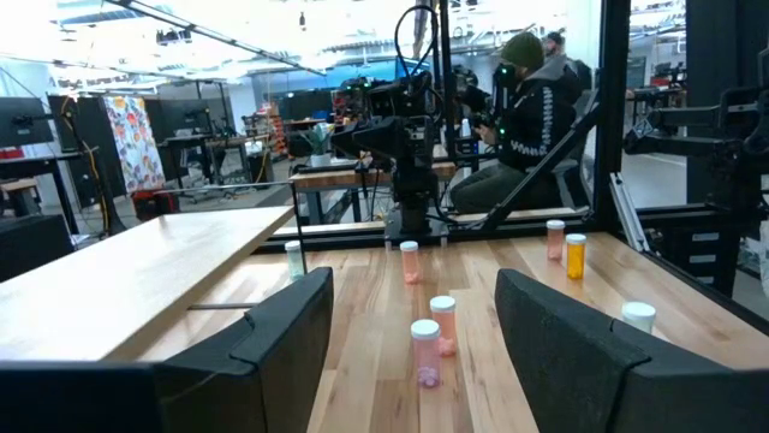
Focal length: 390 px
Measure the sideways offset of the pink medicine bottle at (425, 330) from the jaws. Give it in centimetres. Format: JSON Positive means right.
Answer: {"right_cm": 2.5}
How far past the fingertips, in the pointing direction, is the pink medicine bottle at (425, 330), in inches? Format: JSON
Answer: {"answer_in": 8.2}
